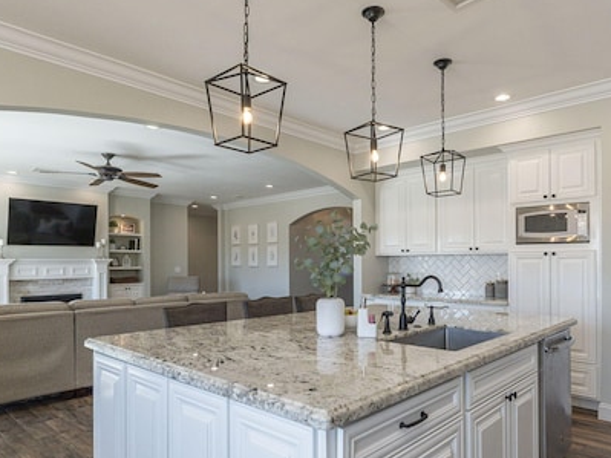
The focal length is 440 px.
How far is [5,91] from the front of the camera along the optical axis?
2769 mm

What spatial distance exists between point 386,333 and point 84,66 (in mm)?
2655

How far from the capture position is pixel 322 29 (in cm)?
275

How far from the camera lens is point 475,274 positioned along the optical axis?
16.1 ft

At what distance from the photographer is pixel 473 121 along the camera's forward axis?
4293 millimetres

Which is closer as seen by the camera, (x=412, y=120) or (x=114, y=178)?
(x=412, y=120)

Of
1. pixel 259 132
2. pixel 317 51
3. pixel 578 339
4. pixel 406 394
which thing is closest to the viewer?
pixel 406 394

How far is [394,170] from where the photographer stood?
520 cm

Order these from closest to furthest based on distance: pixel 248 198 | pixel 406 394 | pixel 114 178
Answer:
pixel 406 394 → pixel 114 178 → pixel 248 198

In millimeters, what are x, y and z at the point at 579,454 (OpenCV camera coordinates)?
(1852, 1520, 2795)

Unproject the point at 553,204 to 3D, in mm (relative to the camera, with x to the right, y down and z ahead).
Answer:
(2233, -213, 3872)

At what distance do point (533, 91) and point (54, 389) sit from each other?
5007 millimetres

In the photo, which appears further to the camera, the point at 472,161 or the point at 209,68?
the point at 472,161

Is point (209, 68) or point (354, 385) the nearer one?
point (354, 385)

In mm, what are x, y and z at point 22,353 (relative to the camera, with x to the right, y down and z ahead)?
(-2485, 1101, 3893)

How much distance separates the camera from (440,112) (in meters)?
4.25

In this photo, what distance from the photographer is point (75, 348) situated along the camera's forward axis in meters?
4.18

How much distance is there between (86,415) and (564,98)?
487 cm

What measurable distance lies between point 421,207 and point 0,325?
430 cm

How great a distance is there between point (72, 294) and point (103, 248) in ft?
3.24

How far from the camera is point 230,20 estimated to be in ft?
8.74

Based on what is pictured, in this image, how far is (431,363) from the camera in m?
1.59

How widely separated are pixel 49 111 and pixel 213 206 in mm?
7610
